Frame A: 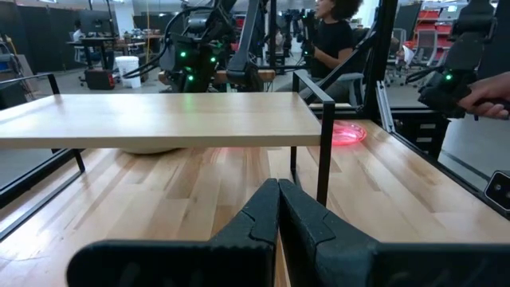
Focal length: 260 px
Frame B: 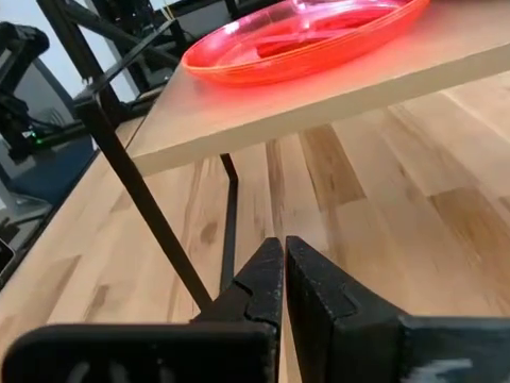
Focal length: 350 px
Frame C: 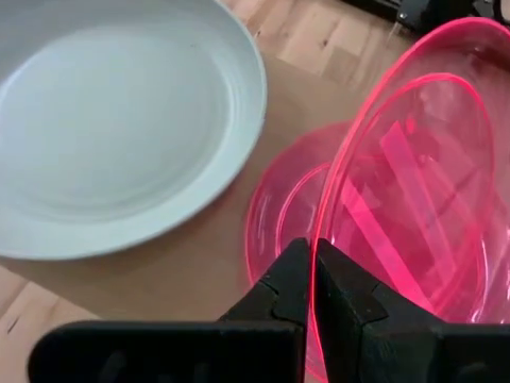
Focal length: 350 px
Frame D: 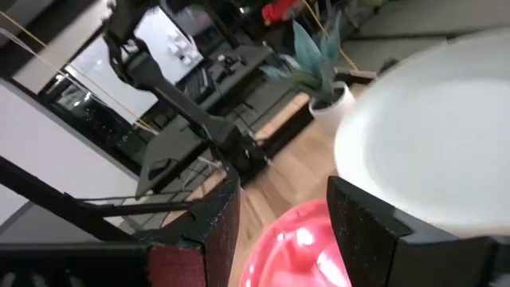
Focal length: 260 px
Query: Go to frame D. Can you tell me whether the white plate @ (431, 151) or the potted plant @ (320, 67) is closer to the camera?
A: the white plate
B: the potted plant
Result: A
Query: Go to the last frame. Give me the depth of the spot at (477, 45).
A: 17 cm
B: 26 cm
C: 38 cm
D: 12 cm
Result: B
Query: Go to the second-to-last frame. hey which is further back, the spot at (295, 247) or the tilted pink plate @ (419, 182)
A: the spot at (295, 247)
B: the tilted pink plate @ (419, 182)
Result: B
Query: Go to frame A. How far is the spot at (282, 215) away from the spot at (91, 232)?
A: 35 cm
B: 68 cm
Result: A
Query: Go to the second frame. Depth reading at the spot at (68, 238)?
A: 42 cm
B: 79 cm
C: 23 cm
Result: A
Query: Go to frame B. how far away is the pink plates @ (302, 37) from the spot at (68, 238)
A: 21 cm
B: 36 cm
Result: B
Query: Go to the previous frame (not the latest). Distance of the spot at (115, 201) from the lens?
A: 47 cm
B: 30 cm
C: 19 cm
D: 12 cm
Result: C
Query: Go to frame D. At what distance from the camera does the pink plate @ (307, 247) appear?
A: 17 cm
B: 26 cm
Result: B
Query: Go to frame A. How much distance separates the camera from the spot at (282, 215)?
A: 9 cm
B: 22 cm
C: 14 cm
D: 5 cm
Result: A
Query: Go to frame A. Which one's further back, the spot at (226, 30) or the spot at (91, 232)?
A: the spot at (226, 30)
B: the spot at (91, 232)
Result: A
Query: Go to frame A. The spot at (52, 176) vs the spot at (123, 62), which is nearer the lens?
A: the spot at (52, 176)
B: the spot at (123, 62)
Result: A
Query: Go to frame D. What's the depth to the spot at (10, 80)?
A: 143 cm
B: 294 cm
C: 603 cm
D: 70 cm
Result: B
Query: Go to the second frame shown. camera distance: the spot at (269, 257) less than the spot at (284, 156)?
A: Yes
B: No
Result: A
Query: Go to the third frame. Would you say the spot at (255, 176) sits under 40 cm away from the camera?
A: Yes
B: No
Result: A
